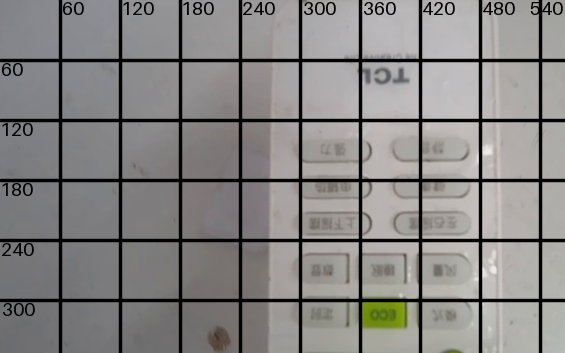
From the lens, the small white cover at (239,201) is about 21.0cm away.
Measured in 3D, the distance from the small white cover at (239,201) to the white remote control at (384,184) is 13.4cm.
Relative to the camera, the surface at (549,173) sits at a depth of 16.9cm.
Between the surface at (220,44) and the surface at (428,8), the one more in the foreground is the surface at (428,8).
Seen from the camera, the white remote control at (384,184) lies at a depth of 8.3cm.
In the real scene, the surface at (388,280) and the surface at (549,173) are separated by 14.8cm, point to point.
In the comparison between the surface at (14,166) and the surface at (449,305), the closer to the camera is the surface at (449,305).
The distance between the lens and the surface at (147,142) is 23.5cm.
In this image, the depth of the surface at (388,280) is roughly 8.0cm.
